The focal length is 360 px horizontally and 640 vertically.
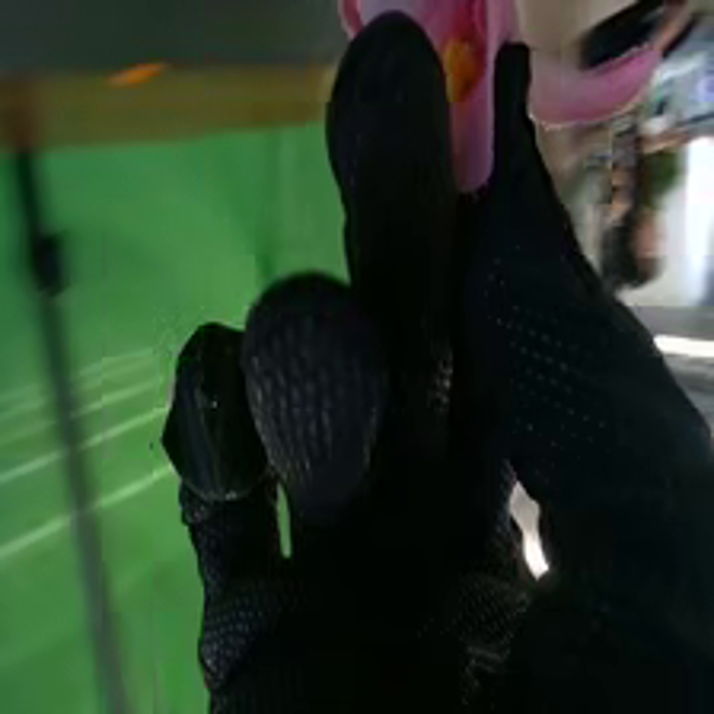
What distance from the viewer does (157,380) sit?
1.259ft

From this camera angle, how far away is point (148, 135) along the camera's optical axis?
34.1 centimetres

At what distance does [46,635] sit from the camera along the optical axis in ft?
1.100

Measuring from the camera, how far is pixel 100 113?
0.900 ft

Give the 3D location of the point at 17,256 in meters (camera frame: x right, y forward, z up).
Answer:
(-0.297, 0.309, 0.048)

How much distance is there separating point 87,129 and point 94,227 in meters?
0.066

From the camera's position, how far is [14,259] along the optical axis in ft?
1.011

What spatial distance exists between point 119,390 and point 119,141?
137mm

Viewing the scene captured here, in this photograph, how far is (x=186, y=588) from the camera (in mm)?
407

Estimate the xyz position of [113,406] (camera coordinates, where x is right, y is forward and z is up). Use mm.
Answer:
(-248, 358, -29)

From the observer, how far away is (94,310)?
1.133 ft

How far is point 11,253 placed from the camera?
1.007 feet

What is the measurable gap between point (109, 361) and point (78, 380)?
27mm

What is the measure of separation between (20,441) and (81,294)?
0.087 meters
